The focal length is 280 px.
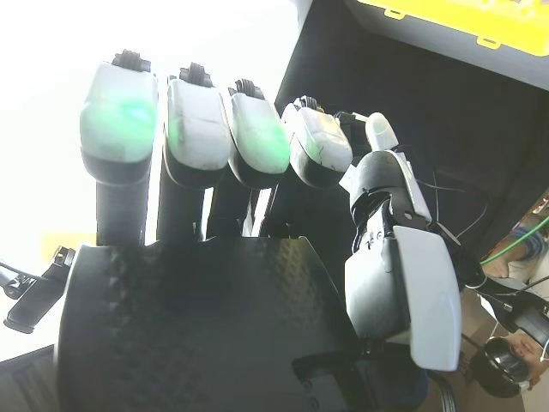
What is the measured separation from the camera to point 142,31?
1.154 feet

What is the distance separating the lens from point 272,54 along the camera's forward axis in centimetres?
53.2

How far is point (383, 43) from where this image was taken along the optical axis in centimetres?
75.1

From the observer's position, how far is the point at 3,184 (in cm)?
30.6

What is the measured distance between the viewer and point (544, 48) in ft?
0.927

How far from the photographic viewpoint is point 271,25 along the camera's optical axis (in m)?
0.502

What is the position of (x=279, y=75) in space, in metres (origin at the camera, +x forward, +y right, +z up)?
(0.567, 0.007, 0.304)

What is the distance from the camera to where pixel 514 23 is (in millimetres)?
290

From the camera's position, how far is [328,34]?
63.0 centimetres

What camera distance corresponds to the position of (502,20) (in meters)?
0.295
